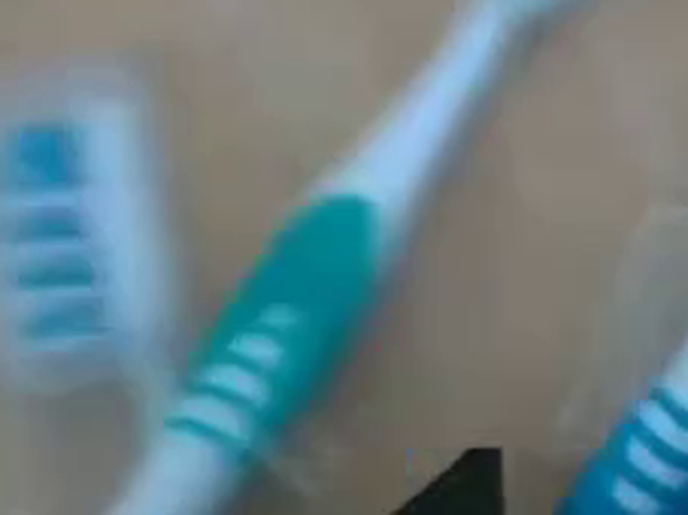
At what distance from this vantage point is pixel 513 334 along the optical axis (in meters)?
0.12

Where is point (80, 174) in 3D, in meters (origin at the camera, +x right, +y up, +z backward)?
(-0.033, 0.010, -0.135)

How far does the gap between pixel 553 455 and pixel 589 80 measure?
49 millimetres

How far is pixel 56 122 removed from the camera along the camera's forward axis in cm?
13.7

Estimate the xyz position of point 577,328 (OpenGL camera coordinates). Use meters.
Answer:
(0.029, -0.009, -0.120)

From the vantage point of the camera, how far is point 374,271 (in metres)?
0.12

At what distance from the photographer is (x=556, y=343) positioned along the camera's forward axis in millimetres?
120

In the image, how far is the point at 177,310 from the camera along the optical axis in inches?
5.07

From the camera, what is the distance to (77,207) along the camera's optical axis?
13.4cm

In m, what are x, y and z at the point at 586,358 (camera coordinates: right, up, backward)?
(0.030, -0.013, -0.119)

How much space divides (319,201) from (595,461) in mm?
46

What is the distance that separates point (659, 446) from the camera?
0.347ft

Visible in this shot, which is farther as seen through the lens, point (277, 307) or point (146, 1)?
point (146, 1)

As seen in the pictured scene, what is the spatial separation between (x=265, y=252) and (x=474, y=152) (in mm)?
30

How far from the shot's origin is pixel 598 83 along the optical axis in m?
0.13

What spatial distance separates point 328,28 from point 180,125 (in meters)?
0.02

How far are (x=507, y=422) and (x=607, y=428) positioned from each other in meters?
0.01

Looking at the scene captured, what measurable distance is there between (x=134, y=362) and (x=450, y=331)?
40 mm

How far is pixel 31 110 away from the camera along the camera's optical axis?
13.8 cm
